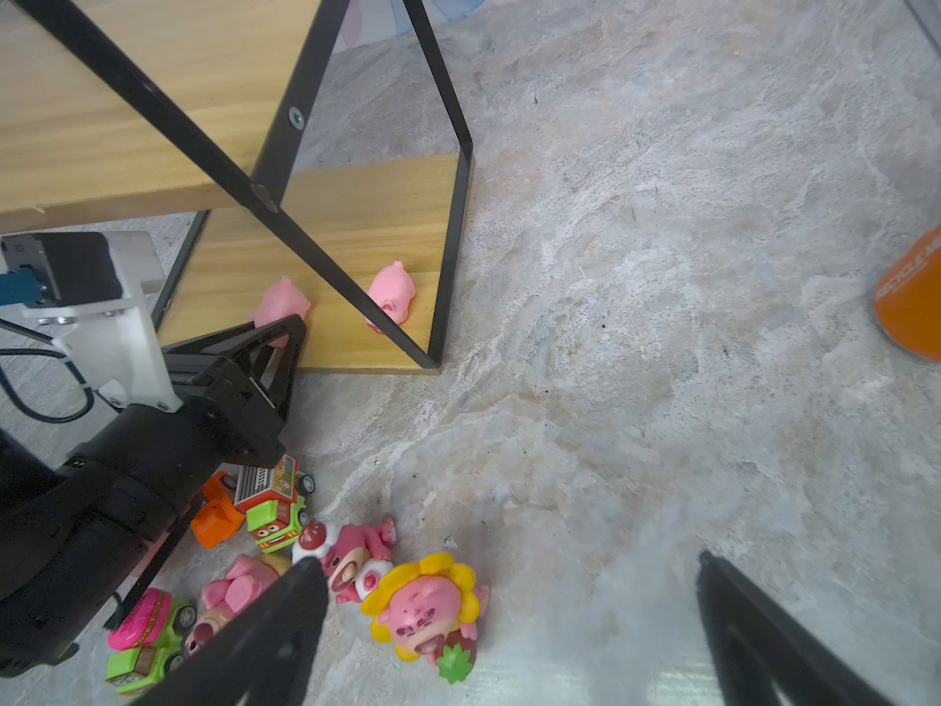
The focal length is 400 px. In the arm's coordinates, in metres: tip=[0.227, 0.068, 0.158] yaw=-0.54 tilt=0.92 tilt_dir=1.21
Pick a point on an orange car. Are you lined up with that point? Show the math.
Orange car: pixel (219, 520)
Spot straight below the gripper: (566, 561)
Offset right in the image ≈ -0.224 m
Offset up in the image ≈ 0.022 m
Image right, in the arm's axes = (cos(yaw), sin(yaw)) = (cos(-0.54), sin(-0.54)) = (0.858, -0.514)
Image up, in the arm's axes = (-sin(yaw), cos(yaw)) = (0.514, 0.858)
Move = offset right * image right + offset up * image up = -0.224 * (0.858, -0.514) + 0.022 * (0.514, 0.858) = (-0.181, 0.134) m
Goal = tip + move = (0.227, 0.068) + (-0.181, 0.134) = (0.046, 0.202) m
Length of the move = sqrt((-0.181)^2 + 0.134^2) = 0.225 m
Lined up (within 0.02 m)? 0.225 >= 0.02, so no
